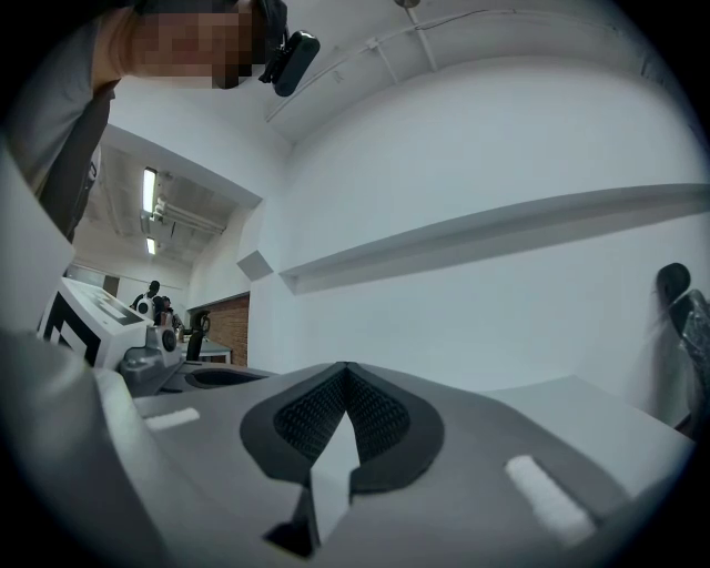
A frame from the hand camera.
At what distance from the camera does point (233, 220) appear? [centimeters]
223.6cm
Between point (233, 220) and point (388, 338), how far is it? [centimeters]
283.2cm
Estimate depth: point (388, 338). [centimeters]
80.7cm
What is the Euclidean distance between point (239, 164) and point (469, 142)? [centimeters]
163.0cm
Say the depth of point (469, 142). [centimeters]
59.9cm
